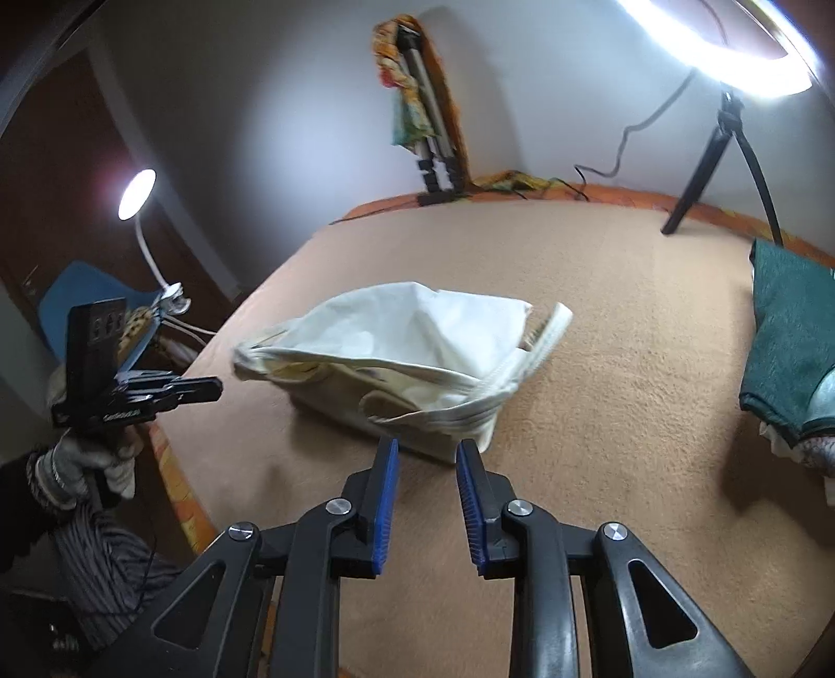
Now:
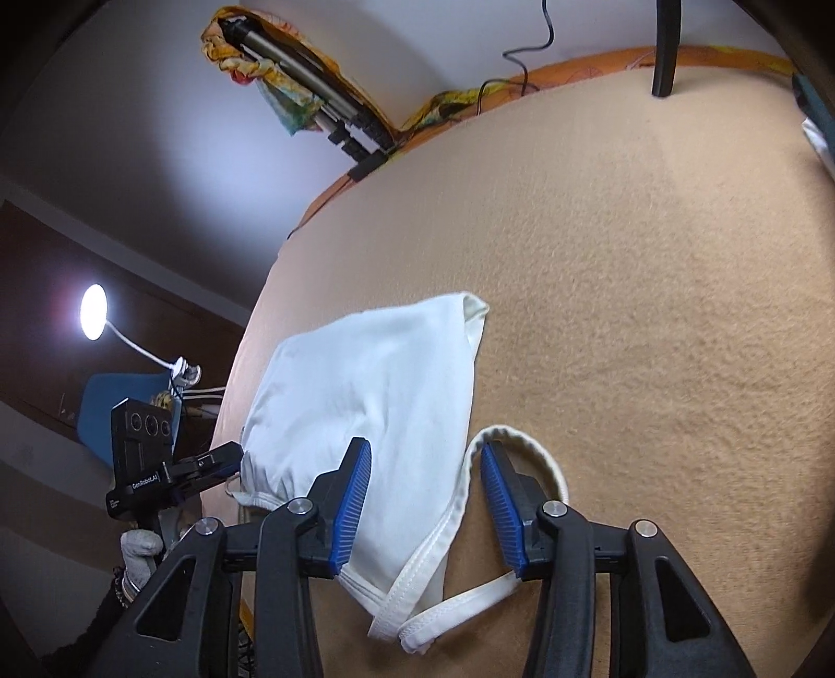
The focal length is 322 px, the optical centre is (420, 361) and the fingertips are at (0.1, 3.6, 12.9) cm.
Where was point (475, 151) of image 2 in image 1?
[534, 224]
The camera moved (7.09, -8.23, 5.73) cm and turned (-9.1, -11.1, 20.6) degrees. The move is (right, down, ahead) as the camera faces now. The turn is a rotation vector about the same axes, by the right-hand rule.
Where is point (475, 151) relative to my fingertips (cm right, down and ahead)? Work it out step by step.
Match in image 1: (534, 224)
Lens distortion: significant, but it mostly cancels in the depth
Corrected for the turn = (534, 224) rotated by (9.1, 11.1, -20.6) degrees = (546, 94)
Disparity in x = 546 - 475 = 71 px
Pixels from centre = 546 - 420 = 126 px
Depth = (focal length * move right - pixels from centre * move ahead) / disparity = (322 * 7.09 - 126 * 5.73) / 71 = (2282.98 - 721.98) / 71 = 1561 / 71 = 22.0 cm
Right of the camera ≈ 4.5 cm
Down from the camera ≈ -17.2 cm
From the fingertips = (right, down, depth) - fingertips = (4.5, -17.2, 22.0) - (0.1, 3.6, 12.9) = (4.4, -20.8, 9.1) cm
Would closing now pinch that exact spot? no
